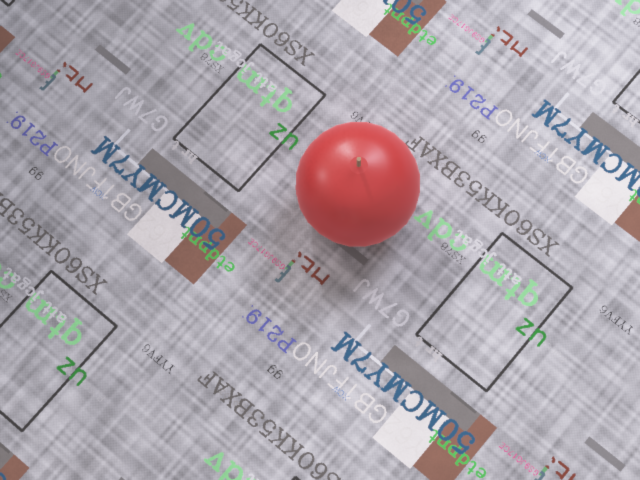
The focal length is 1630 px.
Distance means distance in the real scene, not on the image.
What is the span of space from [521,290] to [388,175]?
113 mm

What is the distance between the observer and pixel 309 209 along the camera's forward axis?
0.920m

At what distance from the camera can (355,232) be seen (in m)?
0.915

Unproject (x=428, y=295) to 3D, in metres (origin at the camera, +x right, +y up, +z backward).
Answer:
(0.064, -0.032, -0.952)

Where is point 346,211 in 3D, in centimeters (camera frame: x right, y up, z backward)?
(1.5, 1.6, -90.7)

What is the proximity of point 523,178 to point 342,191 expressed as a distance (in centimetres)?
12.9

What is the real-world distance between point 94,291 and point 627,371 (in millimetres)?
314

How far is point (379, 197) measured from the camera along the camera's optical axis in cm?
90.5

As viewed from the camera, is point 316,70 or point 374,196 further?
point 316,70

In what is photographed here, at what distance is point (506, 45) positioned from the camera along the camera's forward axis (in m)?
0.998

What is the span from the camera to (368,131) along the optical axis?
0.918m

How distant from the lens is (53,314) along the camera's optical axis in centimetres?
95.1

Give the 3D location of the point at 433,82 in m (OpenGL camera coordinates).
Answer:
(0.069, 0.096, -0.991)

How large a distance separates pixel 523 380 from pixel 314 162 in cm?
17.5

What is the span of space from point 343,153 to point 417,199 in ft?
0.176

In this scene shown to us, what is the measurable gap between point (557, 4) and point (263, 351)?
28.4cm

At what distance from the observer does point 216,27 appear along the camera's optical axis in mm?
1003

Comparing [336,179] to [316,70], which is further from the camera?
[316,70]

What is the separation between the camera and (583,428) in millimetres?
928

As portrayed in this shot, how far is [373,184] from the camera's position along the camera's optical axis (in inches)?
35.60

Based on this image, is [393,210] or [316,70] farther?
[316,70]
